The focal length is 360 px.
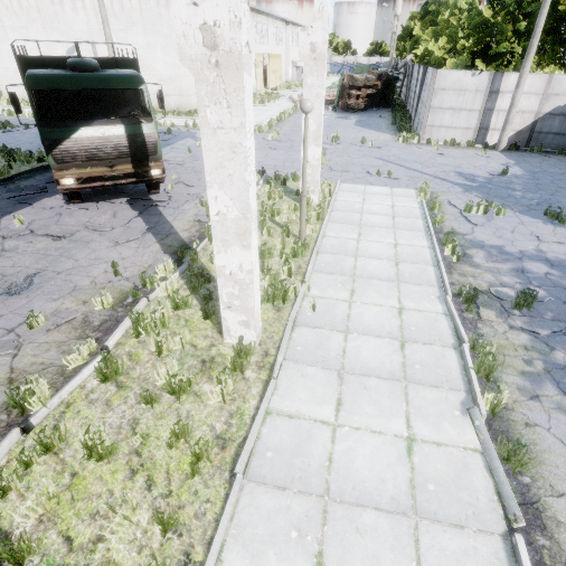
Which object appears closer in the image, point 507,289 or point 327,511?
point 327,511

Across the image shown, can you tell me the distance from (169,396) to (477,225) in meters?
9.90

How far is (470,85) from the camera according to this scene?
19.0 meters

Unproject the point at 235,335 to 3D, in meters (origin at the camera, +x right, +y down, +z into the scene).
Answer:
(-0.81, 0.90, 6.22)

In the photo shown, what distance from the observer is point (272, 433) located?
4843 millimetres

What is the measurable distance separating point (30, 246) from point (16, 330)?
3.62 m

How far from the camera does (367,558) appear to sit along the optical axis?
363 centimetres

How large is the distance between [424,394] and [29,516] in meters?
5.17

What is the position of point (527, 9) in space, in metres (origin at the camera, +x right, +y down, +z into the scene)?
(12.80, -14.29, 18.12)

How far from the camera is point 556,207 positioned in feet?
36.2

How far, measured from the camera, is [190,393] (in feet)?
17.7

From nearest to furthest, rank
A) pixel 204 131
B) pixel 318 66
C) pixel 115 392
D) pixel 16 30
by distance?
pixel 204 131 < pixel 115 392 < pixel 318 66 < pixel 16 30

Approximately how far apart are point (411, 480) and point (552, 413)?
2.55 meters

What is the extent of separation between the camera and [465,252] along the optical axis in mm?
9259

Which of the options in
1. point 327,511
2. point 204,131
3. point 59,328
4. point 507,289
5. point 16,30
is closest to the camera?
point 327,511

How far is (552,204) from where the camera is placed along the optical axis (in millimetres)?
12396

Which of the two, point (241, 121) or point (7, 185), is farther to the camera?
point (7, 185)

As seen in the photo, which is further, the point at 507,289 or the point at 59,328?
the point at 507,289

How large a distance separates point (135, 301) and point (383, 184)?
10.6m

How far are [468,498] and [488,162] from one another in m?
17.5

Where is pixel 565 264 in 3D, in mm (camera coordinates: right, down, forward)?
(7166, -464, 8731)

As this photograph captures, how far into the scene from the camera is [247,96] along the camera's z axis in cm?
424

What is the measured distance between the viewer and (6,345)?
20.6 ft
